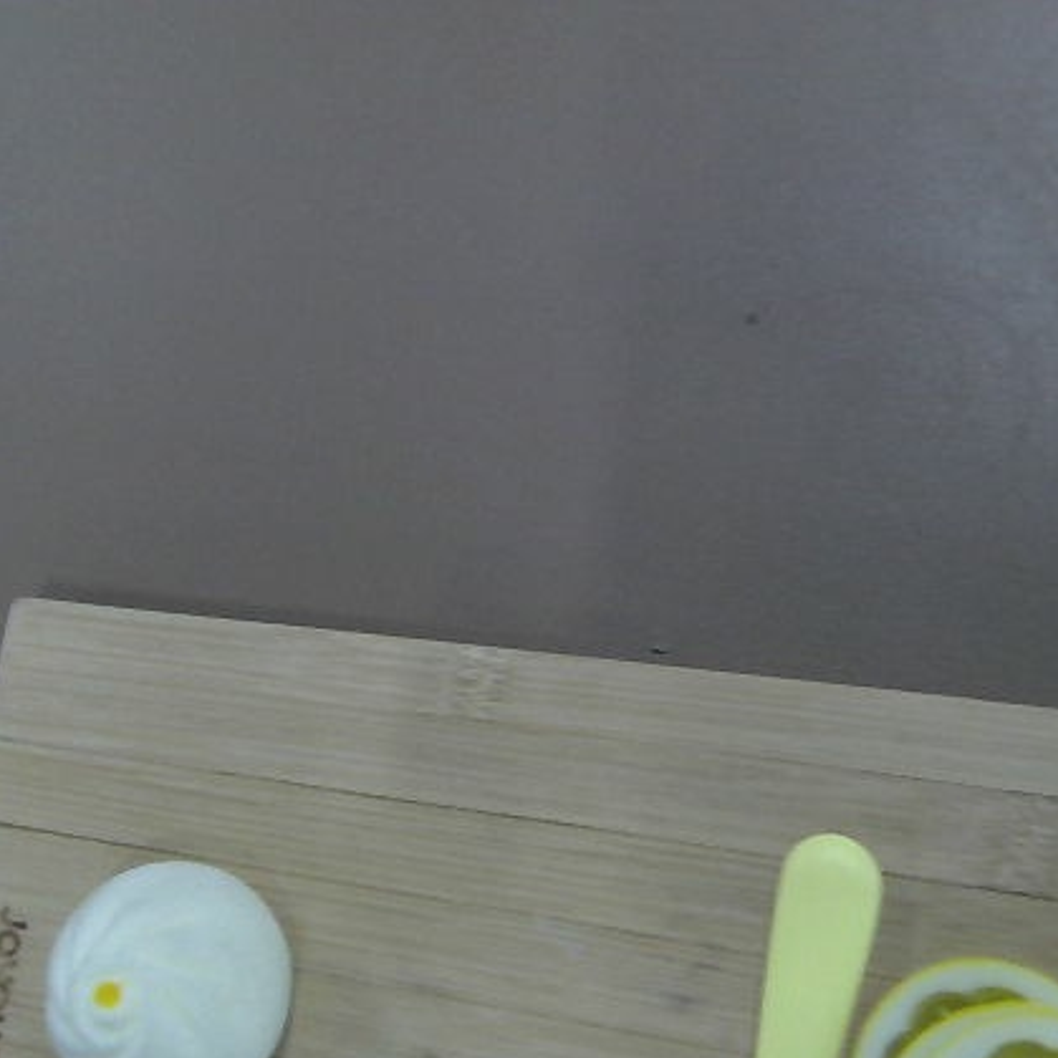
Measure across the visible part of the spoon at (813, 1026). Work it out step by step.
True size ≈ 1.8 cm
Endpoints: (760, 1017), (845, 1032)
Apparent size = √((845 - 760)² + (1032 - 1017)²) = 86 px
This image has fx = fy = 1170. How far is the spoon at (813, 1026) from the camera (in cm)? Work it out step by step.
Distance = focal length × true size / apparent size = 1170 × 1.8 / 86 = 24.5 cm
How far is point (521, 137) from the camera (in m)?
0.348
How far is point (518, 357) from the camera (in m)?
0.334
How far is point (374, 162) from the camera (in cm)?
35.8
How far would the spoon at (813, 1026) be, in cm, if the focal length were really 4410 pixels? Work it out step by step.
Distance = focal length × true size / apparent size = 4410 × 1.8 / 86 = 92.3 cm
